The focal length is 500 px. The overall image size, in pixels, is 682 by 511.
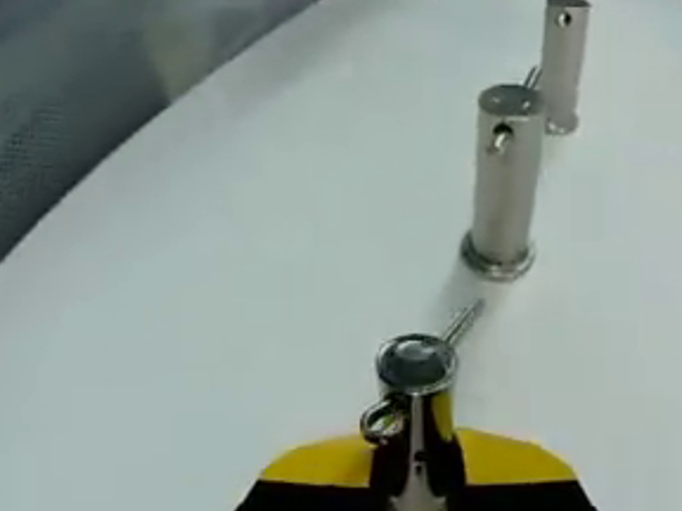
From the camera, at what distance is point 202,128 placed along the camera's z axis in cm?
25.9

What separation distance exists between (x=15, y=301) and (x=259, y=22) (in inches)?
10.65

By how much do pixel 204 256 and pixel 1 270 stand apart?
114 mm

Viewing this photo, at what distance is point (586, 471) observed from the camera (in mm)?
118

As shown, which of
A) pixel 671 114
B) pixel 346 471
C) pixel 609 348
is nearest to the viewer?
pixel 346 471

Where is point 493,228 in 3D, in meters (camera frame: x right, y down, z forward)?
(0.049, -0.009, 0.157)

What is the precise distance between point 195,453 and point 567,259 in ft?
0.46

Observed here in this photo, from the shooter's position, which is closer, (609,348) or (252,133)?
(609,348)

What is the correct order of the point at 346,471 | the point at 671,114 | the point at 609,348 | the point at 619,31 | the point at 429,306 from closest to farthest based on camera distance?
the point at 346,471 < the point at 609,348 < the point at 429,306 < the point at 671,114 < the point at 619,31

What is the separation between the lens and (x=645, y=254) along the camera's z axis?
0.16 m

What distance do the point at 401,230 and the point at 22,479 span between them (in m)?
0.17

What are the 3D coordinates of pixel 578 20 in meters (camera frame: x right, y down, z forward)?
(0.098, -0.098, 0.177)

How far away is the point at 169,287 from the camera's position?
0.608 ft

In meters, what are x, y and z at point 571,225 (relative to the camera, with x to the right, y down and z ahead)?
(0.089, -0.011, 0.180)

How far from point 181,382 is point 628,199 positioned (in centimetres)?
18.5

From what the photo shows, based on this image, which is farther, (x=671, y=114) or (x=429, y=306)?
(x=671, y=114)

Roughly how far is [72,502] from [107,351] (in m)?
0.06

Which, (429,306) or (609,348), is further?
(429,306)

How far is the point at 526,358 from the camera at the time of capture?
0.477ft

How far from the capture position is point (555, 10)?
0.18 metres

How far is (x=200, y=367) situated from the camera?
0.16m

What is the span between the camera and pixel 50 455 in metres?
0.14

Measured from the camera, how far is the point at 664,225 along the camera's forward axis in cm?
17.1
